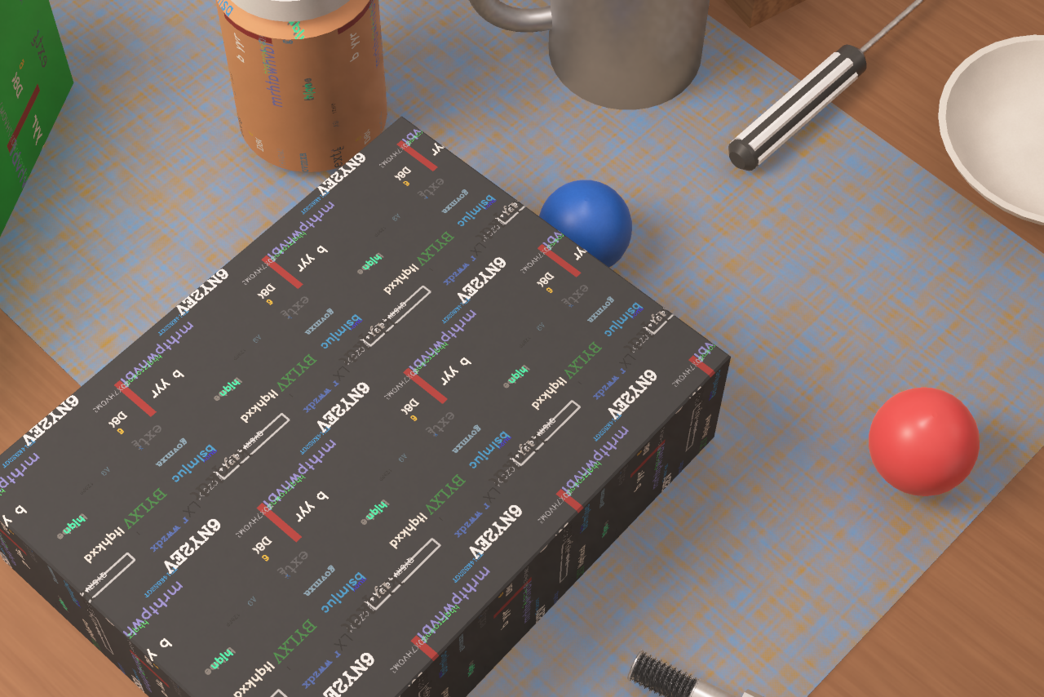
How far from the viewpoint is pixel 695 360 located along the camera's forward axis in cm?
64.5

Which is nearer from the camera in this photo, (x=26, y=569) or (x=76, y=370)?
(x=26, y=569)

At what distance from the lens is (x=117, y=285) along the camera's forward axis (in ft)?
2.395

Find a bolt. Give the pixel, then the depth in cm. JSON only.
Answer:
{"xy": [673, 680], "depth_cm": 63.2}

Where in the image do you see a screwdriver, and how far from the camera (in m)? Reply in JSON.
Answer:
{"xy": [805, 100], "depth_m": 0.764}

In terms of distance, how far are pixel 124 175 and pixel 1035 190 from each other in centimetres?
37.4

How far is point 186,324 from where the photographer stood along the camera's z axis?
2.132 feet

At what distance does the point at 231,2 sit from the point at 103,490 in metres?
0.194

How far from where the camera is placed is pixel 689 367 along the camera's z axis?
643mm

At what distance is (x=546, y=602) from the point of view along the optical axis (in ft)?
2.135

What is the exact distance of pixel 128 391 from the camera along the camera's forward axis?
2.084ft

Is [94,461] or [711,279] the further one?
[711,279]

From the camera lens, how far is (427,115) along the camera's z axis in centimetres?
77.7

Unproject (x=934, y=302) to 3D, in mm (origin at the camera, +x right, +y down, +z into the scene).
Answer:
(163, -18, 731)

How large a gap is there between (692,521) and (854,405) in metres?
0.081

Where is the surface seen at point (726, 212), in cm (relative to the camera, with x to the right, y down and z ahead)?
(8.3, -5.5, 75.2)

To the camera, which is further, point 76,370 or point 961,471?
point 76,370

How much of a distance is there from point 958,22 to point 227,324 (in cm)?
36.1

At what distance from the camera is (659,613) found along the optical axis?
0.660 m
